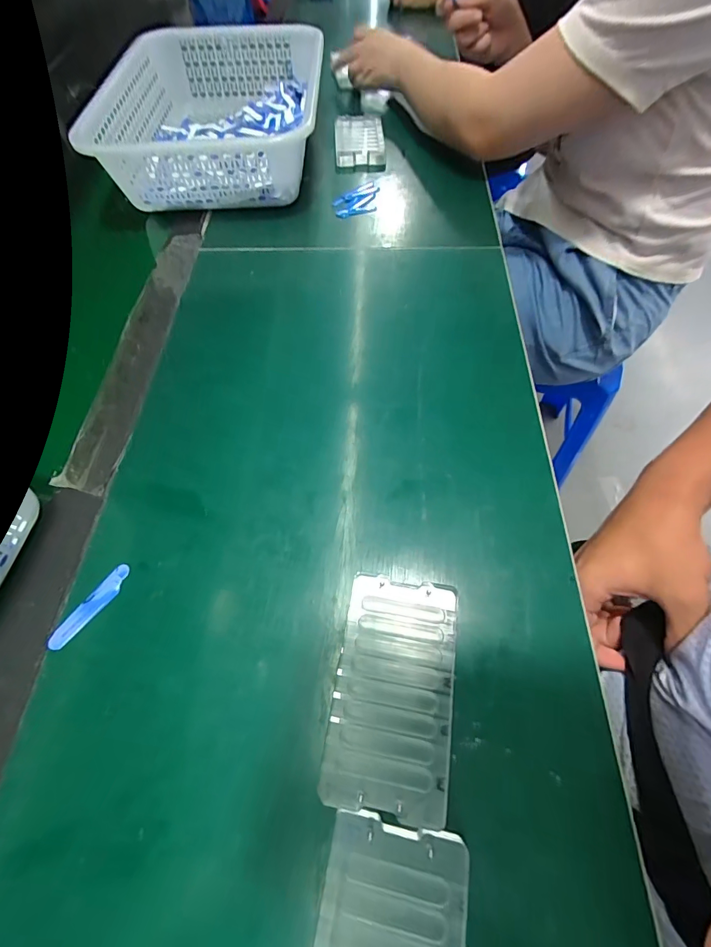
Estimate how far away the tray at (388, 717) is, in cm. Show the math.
Endpoints: (430, 584), (405, 827)
Actual span ≈ 14.5 cm
Apparent span = sqrt((430 - 405)^2 + (827 - 584)^2) = 244 px
Focal length ≈ 390 px
Depth = focal length * actual span / apparent span = 390 * 14.5 / 244 = 23.2 cm
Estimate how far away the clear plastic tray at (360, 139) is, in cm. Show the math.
Endpoints: (361, 114), (360, 170)
Actual span ≈ 7.8 cm
Apparent span = sqrt((361 - 360)^2 + (170 - 114)^2) = 56 px
Depth = focal length * actual span / apparent span = 390 * 7.8 / 56 = 54.3 cm
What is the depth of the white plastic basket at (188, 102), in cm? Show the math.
Endpoints: (69, 130), (314, 130)
Actual span ≈ 32.7 cm
Apparent span = 314 - 69 = 245 px
Depth = focal length * actual span / apparent span = 390 * 32.7 / 245 = 52.1 cm
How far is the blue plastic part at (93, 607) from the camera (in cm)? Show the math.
Endpoints: (129, 568), (48, 650)
Actual span ≈ 7.7 cm
Apparent span = sqrt((129 - 48)^2 + (650 - 568)^2) = 115 px
Depth = focal length * actual span / apparent span = 390 * 7.7 / 115 = 26.1 cm
